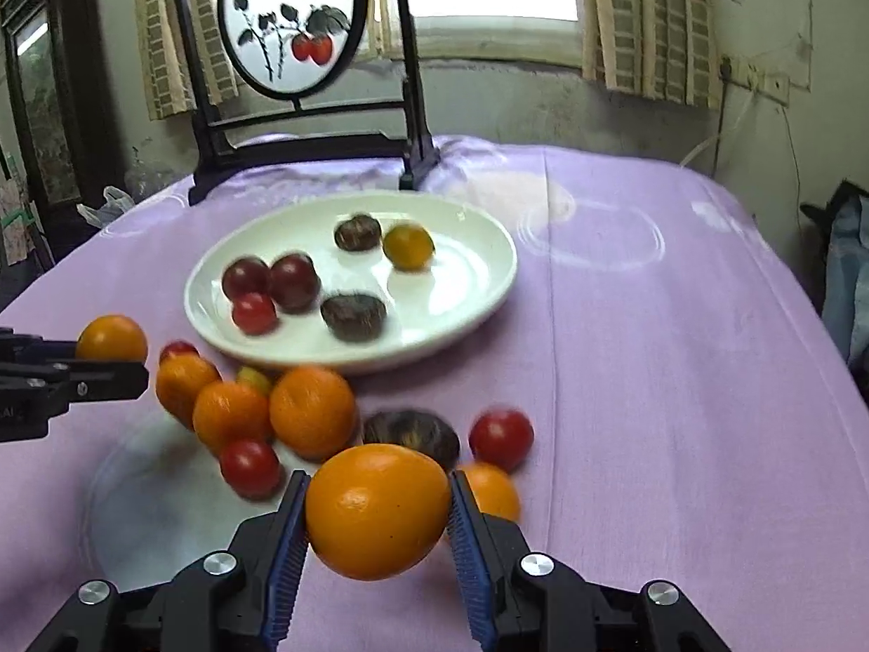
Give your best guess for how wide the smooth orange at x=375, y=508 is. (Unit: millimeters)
I'd put it at 36 mm.
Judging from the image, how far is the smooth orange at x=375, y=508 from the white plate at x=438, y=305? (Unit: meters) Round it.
I get 0.23 m.
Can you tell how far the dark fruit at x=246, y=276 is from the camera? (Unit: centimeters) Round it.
Its depth is about 31 cm.
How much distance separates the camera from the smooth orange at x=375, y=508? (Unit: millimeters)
About 98 mm.
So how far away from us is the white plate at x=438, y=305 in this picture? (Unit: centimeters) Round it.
About 31 cm.
